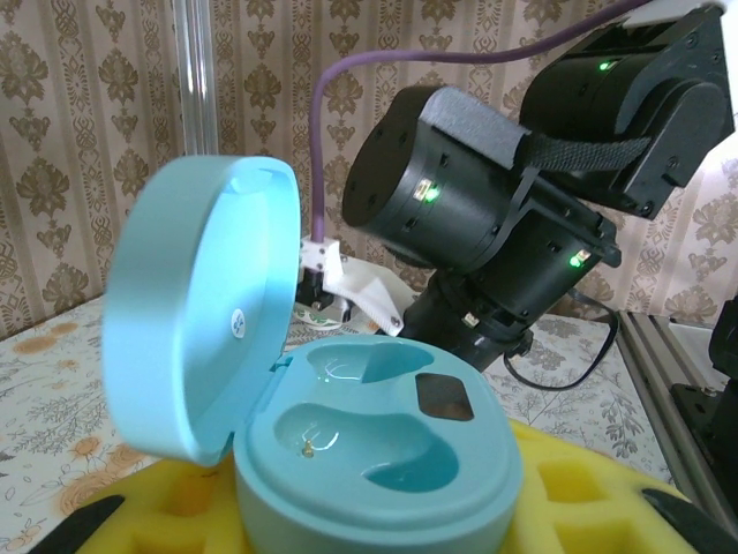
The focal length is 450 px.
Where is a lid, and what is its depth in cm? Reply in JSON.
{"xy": [173, 377], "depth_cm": 5.0}
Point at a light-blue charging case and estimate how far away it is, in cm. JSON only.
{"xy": [180, 305], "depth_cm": 4.7}
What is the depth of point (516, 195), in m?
0.193
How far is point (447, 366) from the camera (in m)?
0.084
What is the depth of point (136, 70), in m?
0.659
